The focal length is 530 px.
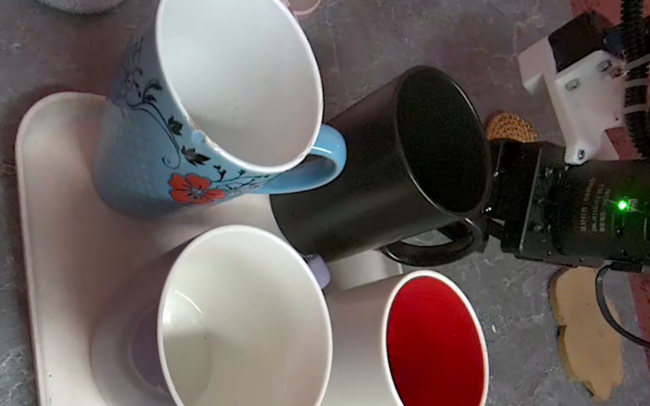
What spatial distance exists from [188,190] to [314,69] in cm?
7.4

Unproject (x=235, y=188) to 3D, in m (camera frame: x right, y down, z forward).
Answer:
(-0.038, -0.006, 0.222)

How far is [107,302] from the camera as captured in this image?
25.2 centimetres

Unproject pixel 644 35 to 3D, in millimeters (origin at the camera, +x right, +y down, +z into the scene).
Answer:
(174, -84, 399)

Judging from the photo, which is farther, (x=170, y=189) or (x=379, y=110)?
(x=379, y=110)

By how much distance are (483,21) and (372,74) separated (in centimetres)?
19.7

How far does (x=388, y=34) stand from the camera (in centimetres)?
50.5

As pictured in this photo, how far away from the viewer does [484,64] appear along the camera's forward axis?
0.606 metres

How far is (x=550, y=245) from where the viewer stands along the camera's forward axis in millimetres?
395

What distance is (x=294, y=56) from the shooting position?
0.252 metres

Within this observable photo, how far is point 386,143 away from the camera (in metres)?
0.296

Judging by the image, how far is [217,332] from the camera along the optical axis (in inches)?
11.09

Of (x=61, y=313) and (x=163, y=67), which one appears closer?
(x=163, y=67)

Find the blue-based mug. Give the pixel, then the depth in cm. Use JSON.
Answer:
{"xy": [215, 89], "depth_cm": 27.2}

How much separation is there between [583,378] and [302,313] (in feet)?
1.375

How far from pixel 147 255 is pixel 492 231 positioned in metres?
0.233

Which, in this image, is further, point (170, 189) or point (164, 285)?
point (170, 189)

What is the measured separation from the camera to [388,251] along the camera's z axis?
0.396m
